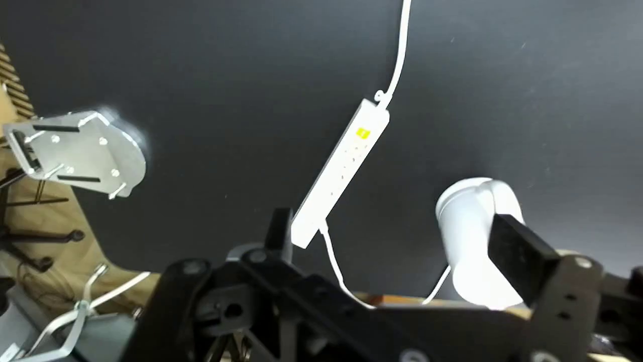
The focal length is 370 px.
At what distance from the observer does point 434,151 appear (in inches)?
25.04

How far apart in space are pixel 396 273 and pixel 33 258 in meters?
2.404

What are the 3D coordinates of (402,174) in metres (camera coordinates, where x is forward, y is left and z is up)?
(0.670, -0.142, 0.016)

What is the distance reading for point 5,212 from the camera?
2.030 meters

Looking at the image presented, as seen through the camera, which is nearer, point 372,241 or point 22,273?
point 372,241

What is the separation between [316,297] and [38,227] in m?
2.562

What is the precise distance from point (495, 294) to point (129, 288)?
2.300 meters

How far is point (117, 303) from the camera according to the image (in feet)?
7.760

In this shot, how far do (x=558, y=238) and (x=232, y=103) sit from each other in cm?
65.6

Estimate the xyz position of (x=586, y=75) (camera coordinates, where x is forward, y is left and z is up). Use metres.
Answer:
(0.539, -0.384, 0.156)

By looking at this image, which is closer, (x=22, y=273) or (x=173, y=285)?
(x=173, y=285)

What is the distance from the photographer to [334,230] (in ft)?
2.508

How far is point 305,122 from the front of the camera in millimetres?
638

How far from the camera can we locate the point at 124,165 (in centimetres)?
72.2

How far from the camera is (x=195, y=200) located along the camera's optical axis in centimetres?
77.2

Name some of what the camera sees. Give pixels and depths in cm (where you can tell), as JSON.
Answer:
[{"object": "plugged cord", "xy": [334, 261]}, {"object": "grey metal plate", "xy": [80, 150], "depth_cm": 71.8}]

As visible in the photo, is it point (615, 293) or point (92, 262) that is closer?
point (615, 293)

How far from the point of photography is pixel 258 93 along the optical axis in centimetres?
62.0
